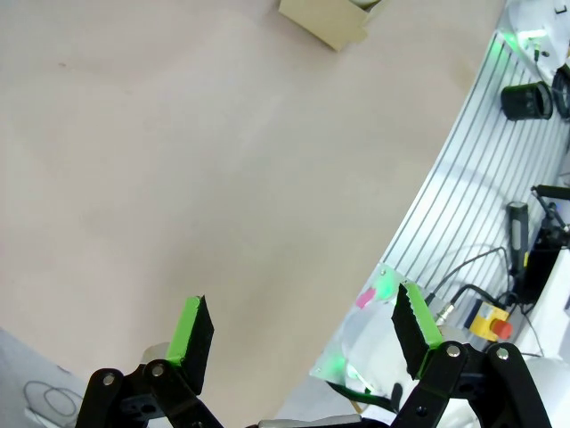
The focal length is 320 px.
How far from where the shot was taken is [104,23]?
26.7cm

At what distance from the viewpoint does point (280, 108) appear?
0.327m

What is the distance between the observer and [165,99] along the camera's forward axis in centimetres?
29.9

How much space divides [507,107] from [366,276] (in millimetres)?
519

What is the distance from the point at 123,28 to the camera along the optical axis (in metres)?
0.274

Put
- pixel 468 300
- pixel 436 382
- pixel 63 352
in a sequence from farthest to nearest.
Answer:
pixel 468 300 → pixel 63 352 → pixel 436 382

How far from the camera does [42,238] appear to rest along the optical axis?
0.289 meters

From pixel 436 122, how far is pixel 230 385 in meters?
0.426

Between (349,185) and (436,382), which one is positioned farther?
(349,185)

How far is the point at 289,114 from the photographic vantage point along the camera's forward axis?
1.083ft

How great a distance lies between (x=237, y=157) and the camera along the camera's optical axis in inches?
12.81

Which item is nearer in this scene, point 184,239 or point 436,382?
point 436,382

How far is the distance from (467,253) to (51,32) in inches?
30.65

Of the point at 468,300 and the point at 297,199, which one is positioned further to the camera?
the point at 468,300

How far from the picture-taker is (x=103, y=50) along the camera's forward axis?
0.274 metres

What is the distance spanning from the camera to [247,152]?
32.7 cm

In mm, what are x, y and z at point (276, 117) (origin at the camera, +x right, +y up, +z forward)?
(-9, 106, 328)

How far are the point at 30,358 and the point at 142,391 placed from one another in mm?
1648

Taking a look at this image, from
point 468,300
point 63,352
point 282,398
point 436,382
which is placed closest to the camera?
point 436,382

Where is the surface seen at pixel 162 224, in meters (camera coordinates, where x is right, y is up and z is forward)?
(-0.127, -0.006, 0.319)

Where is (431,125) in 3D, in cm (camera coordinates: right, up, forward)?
(18.7, 11.9, 37.2)

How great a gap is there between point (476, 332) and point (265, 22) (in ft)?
2.267

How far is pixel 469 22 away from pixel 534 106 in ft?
0.890
